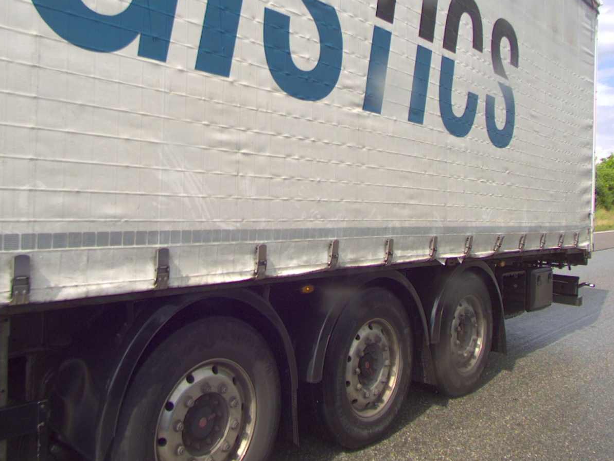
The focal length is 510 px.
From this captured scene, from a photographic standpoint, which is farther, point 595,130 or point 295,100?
point 595,130

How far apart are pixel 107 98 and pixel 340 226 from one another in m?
1.43

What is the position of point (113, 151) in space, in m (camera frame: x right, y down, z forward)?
(-0.72, -0.28, 1.83)

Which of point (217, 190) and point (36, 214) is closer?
point (36, 214)

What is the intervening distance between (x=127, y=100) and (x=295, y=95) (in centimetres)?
102

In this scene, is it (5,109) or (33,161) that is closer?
(5,109)

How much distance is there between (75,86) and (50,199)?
43cm

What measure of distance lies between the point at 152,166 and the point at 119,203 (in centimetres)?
25

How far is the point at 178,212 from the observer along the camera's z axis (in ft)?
6.62

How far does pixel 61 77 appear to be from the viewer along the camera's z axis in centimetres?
161

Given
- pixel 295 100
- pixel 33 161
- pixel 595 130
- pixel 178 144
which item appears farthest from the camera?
pixel 595 130

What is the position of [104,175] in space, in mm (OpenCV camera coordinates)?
(-678, -174, 1640)

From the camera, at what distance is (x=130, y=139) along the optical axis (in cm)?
177

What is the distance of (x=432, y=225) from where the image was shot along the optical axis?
3502mm

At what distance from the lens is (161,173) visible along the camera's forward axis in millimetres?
1975

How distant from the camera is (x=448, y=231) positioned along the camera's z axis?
383cm

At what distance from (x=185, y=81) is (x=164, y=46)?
0.51 feet

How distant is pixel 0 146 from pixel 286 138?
1.36 m

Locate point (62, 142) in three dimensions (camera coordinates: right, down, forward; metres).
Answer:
(-0.81, -0.28, 1.60)

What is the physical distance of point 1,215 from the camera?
1447 mm

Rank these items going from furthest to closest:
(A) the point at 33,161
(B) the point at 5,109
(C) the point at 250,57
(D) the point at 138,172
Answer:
(C) the point at 250,57
(D) the point at 138,172
(A) the point at 33,161
(B) the point at 5,109

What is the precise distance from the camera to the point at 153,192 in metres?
1.90

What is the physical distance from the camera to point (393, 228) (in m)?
3.19
